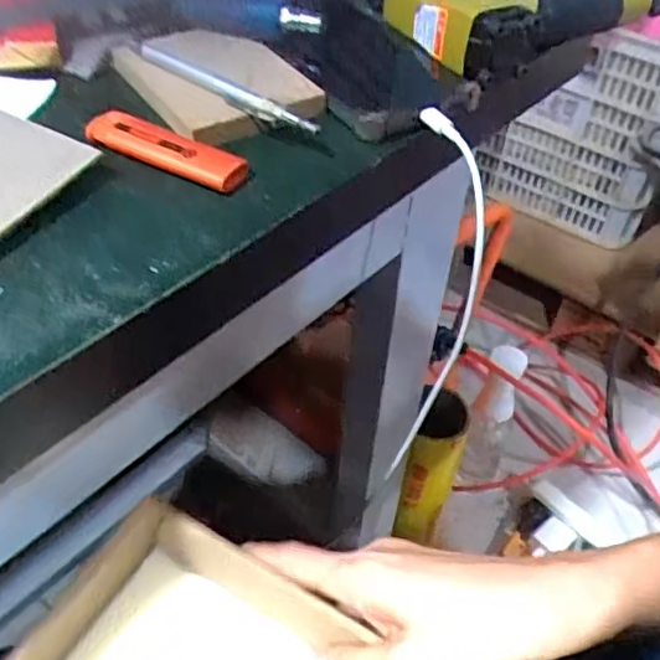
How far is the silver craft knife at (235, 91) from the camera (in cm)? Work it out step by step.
Opposite edges: (138, 52), (317, 133)
Physical size across the line of sight ≈ 10.1 cm
Size in pixels = √((317 − 138)² + (133 − 52)²) = 196 px
Focal length ≈ 700 px
Depth = focal length × physical size ÷ size in pixels = 700 × 10.1 ÷ 196 = 36.1 cm
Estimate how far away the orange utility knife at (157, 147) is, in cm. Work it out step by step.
Opposite edges: (90, 120), (245, 181)
Physical size across the line of sight ≈ 8.0 cm
Size in pixels = √((245 − 90)² + (181 − 120)²) = 167 px
Depth = focal length × physical size ÷ size in pixels = 700 × 8.0 ÷ 167 = 33.5 cm
